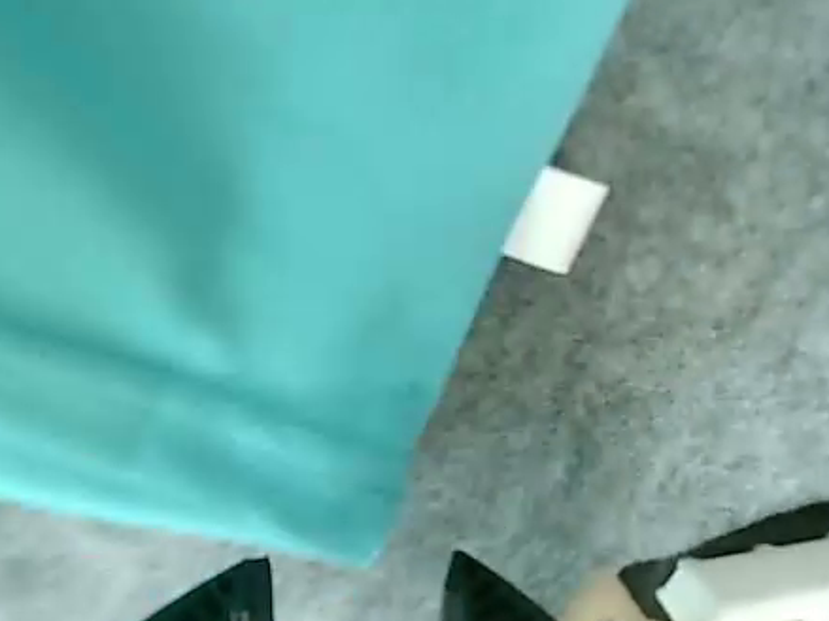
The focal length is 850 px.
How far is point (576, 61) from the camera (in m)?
0.12
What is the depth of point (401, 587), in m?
0.16
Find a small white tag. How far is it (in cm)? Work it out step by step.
Position in the image: (558, 221)
Opposite edges: (533, 264), (575, 176)
Span in the image = √((575 - 533)² + (264 - 176)²) = 98 px
Actual span ≈ 1.4 cm
Depth = focal length · actual span / span in the image = 850 · 1.4 / 98 = 12.1 cm
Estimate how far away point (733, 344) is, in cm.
14.9
